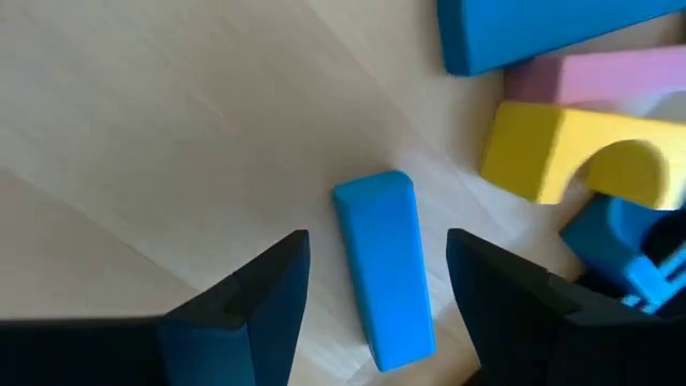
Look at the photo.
Seen from the camera, to align the gripper with the larger blue block at x=556, y=26, should I move the gripper right or left? right
If someone blew on the larger blue block at x=556, y=26 from the side facing away from the middle of the photo, which way would it drift in the image, left or right? left
